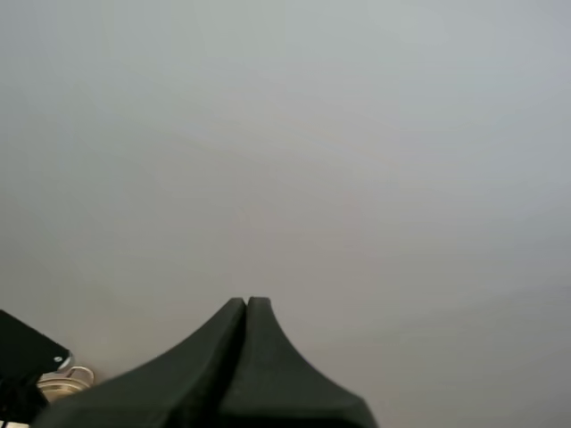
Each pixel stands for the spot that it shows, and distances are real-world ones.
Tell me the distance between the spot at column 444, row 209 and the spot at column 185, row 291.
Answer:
Approx. 385 mm
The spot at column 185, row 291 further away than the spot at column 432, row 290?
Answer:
Yep
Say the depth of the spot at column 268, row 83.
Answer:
Approx. 412 mm
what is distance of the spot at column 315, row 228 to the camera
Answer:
Approx. 450 mm
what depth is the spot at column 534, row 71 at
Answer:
Approx. 365 mm
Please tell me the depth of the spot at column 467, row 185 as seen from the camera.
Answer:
Approx. 405 mm
